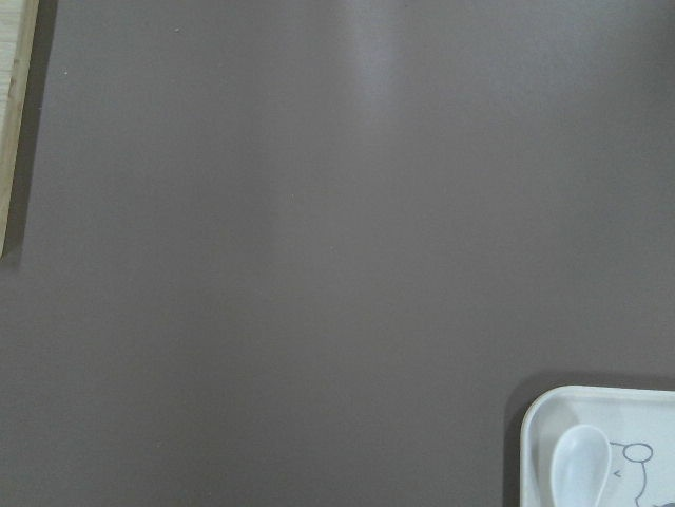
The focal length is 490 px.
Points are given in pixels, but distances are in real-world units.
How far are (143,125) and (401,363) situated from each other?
24.6cm

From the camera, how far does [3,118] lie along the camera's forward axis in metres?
0.336

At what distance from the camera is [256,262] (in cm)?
33.7

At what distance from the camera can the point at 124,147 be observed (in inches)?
13.72

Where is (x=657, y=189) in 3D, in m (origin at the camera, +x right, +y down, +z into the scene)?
(0.223, -0.047, 0.342)

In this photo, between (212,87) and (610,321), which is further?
(212,87)

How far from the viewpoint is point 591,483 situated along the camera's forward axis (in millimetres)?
304

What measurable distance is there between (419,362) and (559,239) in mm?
129

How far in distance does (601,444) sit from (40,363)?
0.366m

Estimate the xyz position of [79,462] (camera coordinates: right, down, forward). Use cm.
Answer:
(-16.9, 13.5, 32.1)

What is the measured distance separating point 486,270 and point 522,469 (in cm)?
12.9

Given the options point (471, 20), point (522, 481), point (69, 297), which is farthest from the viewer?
point (471, 20)

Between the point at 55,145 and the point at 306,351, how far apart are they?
23.1cm

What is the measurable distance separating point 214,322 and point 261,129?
0.139 metres

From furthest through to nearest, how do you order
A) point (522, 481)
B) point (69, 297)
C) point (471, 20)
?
point (471, 20), point (69, 297), point (522, 481)

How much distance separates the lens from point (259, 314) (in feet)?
1.090

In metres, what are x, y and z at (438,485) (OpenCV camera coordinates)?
(0.065, 0.148, 0.317)

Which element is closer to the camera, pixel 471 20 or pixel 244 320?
pixel 244 320

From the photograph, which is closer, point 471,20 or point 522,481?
point 522,481

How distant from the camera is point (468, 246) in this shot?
13.28 inches

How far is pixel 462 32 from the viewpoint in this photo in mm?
358

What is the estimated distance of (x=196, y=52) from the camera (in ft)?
1.173

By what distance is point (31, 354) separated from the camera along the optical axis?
330 mm
